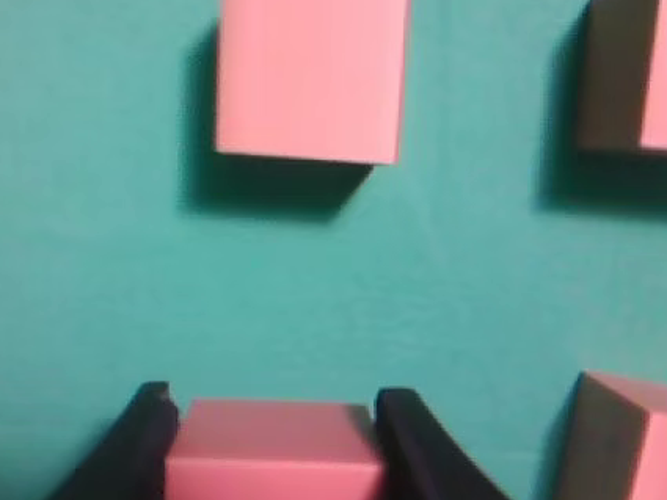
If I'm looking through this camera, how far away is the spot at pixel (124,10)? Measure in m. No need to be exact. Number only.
0.17
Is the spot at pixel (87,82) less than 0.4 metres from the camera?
yep
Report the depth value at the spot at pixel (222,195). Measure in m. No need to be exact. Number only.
0.17
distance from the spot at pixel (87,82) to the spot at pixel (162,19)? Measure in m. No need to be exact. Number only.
0.02
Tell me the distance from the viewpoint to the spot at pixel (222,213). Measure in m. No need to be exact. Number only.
0.17
